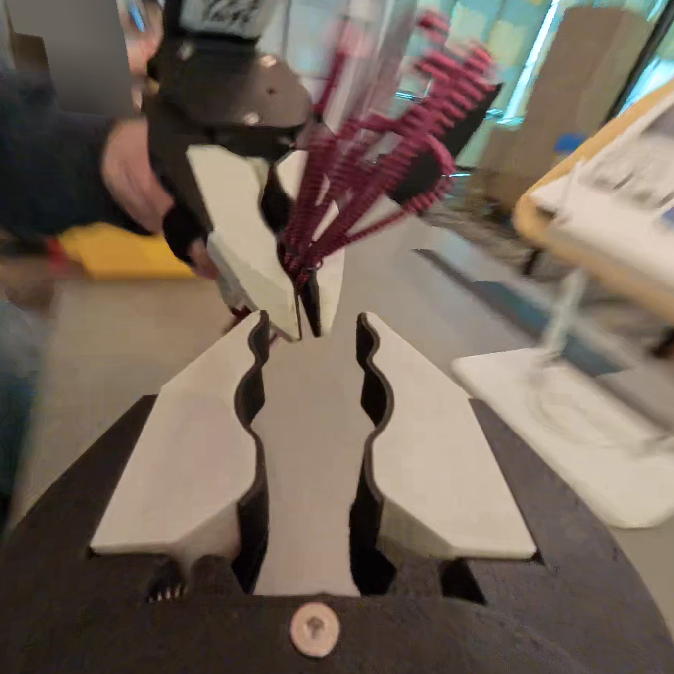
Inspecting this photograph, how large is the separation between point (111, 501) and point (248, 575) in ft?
0.639

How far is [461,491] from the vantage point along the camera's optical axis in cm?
7.2

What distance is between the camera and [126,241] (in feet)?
1.461

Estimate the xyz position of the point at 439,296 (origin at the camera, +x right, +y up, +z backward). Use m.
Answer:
(0.157, 0.061, -0.640)

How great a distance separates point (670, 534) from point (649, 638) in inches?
15.48

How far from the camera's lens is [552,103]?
3514 millimetres

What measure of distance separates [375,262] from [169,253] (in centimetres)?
34.8

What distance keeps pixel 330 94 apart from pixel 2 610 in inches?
4.78

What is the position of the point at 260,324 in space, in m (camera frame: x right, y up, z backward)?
(-0.024, 0.003, -0.121)

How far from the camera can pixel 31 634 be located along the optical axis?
4.8 centimetres

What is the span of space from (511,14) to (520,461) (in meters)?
6.839

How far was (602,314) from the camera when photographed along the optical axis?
2.725 meters

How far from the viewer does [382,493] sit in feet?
0.231

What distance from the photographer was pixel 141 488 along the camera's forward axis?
0.223 ft

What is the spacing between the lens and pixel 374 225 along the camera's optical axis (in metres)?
0.135

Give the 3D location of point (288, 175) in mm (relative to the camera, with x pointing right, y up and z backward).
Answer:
(-24, 74, -188)

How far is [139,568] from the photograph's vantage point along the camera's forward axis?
0.056 m
